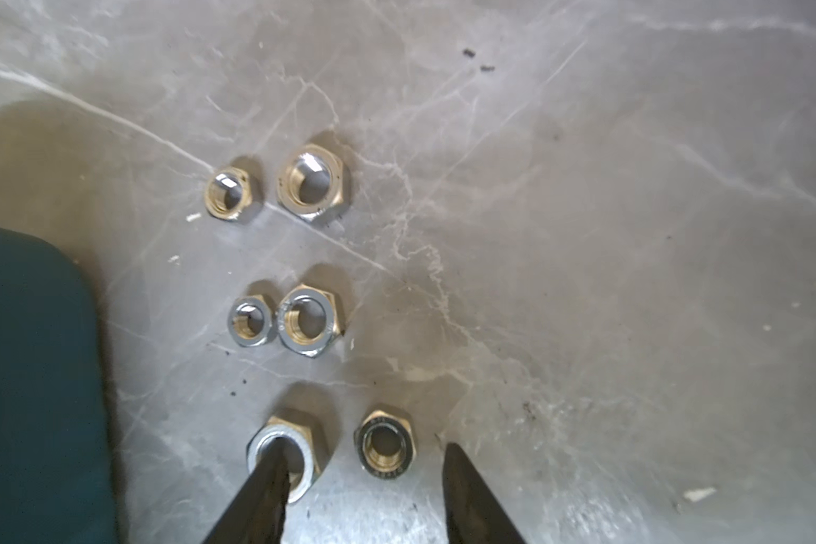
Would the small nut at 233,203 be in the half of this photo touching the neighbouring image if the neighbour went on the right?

no

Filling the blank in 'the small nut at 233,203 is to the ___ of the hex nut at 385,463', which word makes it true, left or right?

left

